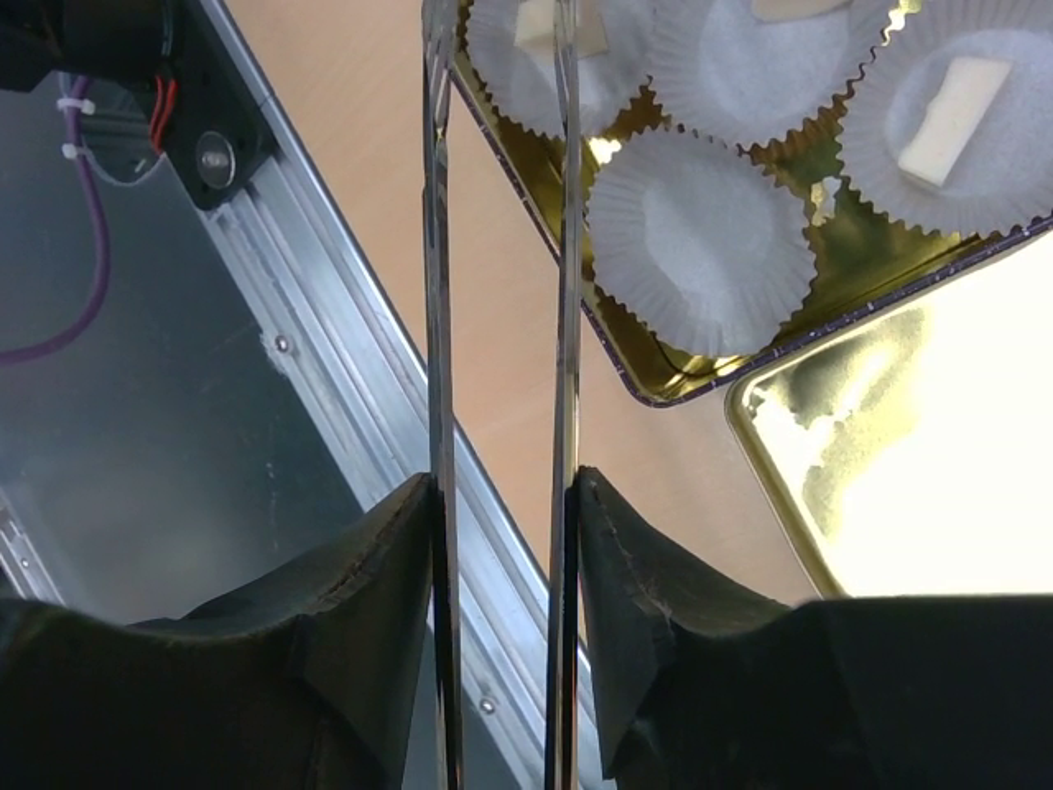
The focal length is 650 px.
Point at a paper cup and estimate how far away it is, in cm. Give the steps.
Pixel: (700, 247)
Opposite edges: (605, 167), (787, 317)
Apparent size = sqrt((787 - 605)^2 + (317 - 167)^2) = 236 px
Physical size ≈ 8.3 cm
Distance = focal length * physical size / apparent size = 650 * 8.3 / 236 = 22.9 cm
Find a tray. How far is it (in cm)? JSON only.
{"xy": [876, 262], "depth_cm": 21.0}
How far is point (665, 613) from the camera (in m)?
0.068
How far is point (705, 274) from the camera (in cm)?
23.7
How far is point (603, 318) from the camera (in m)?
0.240
